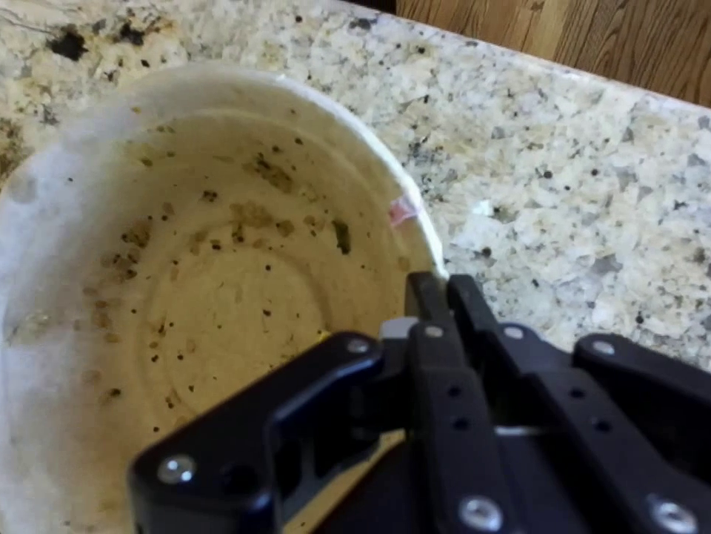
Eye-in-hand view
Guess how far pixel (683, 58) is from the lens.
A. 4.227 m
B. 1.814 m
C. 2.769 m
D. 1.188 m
D.
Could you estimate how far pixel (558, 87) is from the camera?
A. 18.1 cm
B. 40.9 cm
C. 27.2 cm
C.
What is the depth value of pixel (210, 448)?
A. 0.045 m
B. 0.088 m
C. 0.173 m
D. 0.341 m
B.
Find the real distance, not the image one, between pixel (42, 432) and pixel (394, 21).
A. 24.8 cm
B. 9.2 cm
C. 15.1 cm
A.
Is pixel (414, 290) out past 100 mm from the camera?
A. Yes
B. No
A.
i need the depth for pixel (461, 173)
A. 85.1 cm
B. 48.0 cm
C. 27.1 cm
C.
